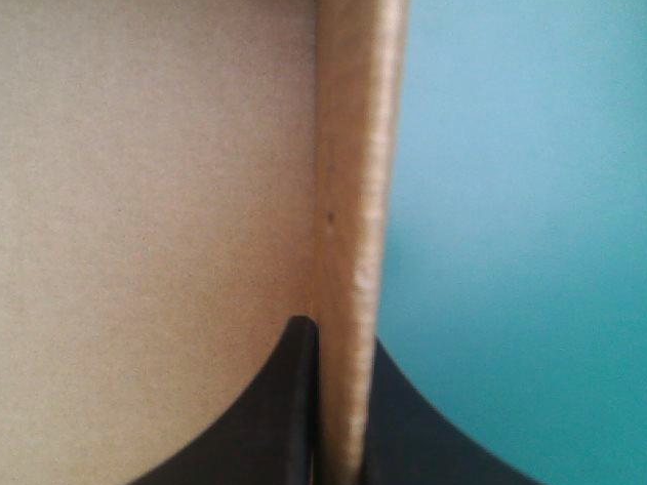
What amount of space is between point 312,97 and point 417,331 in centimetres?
9.4

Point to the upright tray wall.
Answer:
(358, 202)

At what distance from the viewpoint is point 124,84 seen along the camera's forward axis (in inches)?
5.93

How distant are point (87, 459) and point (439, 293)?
13.7 cm

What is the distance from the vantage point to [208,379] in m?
0.18

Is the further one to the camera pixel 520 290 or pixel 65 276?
pixel 520 290

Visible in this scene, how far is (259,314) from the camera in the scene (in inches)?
6.84

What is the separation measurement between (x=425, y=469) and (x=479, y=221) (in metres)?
0.13

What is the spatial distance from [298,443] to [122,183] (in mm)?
113

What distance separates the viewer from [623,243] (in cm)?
19.4

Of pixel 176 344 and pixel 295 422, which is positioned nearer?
pixel 295 422

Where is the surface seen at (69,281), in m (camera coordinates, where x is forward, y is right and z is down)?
(0.163, -0.081, 0.012)

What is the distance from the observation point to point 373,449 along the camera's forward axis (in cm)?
6.9

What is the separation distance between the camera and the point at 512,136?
0.18m

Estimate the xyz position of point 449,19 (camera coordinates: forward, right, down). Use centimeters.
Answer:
(17.1, 4.3, -7.6)

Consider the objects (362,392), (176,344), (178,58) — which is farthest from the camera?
(176,344)

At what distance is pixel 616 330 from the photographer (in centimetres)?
20.1

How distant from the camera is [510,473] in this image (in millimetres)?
63
